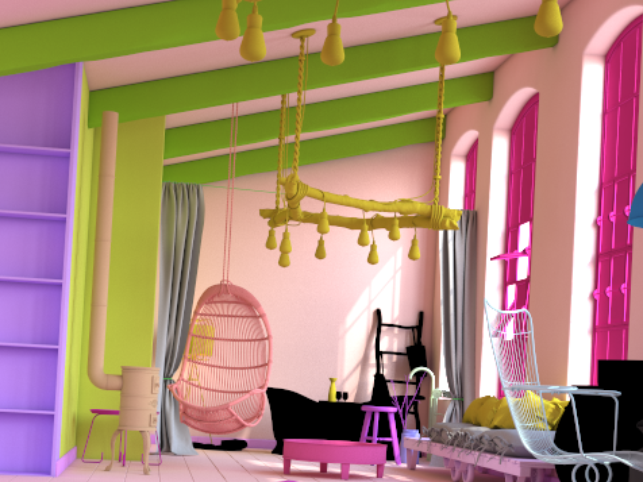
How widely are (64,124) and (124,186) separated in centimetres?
200

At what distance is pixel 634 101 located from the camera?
933 centimetres

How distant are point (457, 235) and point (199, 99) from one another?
12.2ft

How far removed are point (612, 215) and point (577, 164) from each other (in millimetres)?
605

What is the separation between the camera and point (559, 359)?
388 inches

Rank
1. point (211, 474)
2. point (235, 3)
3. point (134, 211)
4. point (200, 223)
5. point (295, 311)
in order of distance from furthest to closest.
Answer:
point (295, 311), point (200, 223), point (134, 211), point (211, 474), point (235, 3)

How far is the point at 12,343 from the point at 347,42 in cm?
379

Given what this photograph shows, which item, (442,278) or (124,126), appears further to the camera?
(442,278)

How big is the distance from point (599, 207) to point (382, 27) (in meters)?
2.29

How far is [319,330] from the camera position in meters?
14.3

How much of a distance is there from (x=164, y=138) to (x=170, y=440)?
9.87 feet

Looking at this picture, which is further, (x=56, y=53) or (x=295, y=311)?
(x=295, y=311)

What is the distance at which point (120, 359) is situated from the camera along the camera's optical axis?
422 inches

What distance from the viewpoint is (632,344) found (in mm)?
8376

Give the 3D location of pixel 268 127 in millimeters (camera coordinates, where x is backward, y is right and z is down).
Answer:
(-12233, -537, -1133)

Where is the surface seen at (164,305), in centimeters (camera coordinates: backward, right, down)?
(-1211, -159, 66)

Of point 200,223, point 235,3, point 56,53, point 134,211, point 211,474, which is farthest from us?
point 200,223

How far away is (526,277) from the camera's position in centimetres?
1239

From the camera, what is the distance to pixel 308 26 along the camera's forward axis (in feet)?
31.0

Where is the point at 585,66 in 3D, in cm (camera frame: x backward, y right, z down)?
(-997, 216, -141)

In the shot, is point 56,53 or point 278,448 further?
point 278,448

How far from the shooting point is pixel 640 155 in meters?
8.55

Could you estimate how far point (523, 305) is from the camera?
38.3 ft
